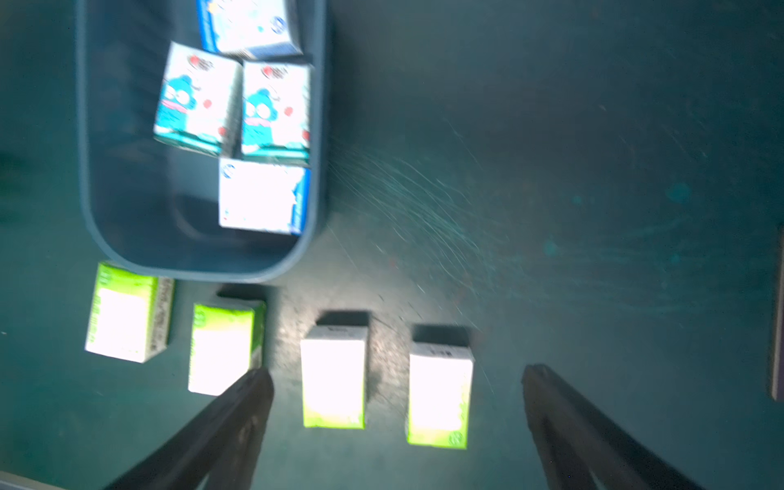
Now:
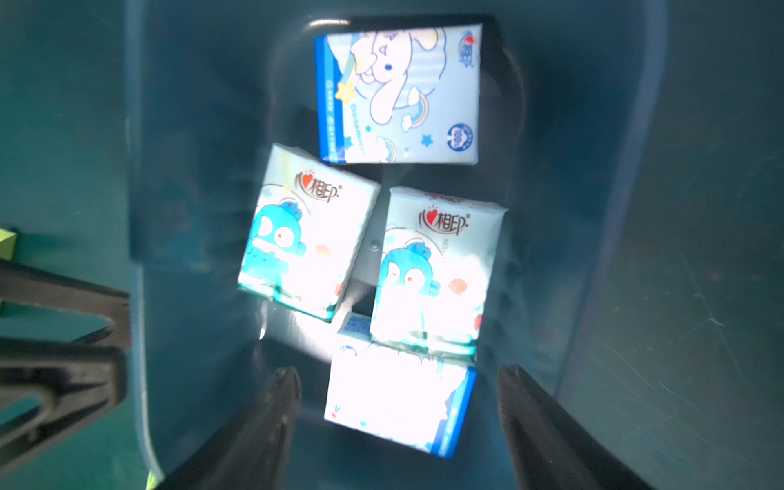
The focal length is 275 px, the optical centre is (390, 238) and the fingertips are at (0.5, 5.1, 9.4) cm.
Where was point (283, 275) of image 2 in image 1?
[184, 123]
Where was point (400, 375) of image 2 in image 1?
[262, 180]
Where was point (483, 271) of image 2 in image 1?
[302, 100]
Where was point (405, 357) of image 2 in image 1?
[264, 166]
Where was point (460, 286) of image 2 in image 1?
[290, 111]
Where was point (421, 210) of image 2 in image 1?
[260, 67]
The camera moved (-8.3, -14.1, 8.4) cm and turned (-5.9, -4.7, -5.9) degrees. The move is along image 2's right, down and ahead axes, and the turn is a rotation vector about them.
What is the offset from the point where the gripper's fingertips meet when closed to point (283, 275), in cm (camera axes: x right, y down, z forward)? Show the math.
In image 1: (184, 123)
Lens distortion: small
Corrected for the turn = (184, 123) rotated by (5.9, 4.7, 5.9) degrees = (222, 76)
Parallax in y = 76 - 275 = -199 px
Pixels from centre = 76 - 238 = -162 px
Depth = (focal length * move down - pixels from centre * move ahead) / parallax = (275 * (-14.1) - (-162) * 8.4) / (-199) = (-3877.5 - (-1360.8)) / (-199) = -2516.7 / (-199) = 12.6 cm
Right of the camera = (x - centre x) * depth / focal length = (283 - 390) * 12.6 / 275 = -4.9 cm
Down from the camera = (y - centre y) * depth / focal length = (275 - 238) * 12.6 / 275 = 1.7 cm
Offset = (right, down, depth) - fingertips = (-4.9, 1.7, 12.6) - (0.5, 5.1, 9.4) = (-5.4, -3.4, 3.2) cm
Is that point where the fingertips would close? no
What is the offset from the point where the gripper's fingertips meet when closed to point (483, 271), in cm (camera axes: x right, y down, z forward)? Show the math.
In image 1: (302, 100)
Lens distortion: small, but non-square pixels can throw off triangulation
Depth by eye ~ 12.4 cm
Right of the camera = (x - centre x) * depth / focal length = (483 - 390) * 12.4 / 275 = 4.2 cm
Down from the camera = (y - centre y) * depth / focal length = (271 - 238) * 12.4 / 275 = 1.5 cm
Offset = (right, down, depth) - fingertips = (4.2, 1.5, 12.4) - (0.5, 5.1, 9.4) = (3.7, -3.6, 3.0) cm
Is that point where the fingertips would close? no
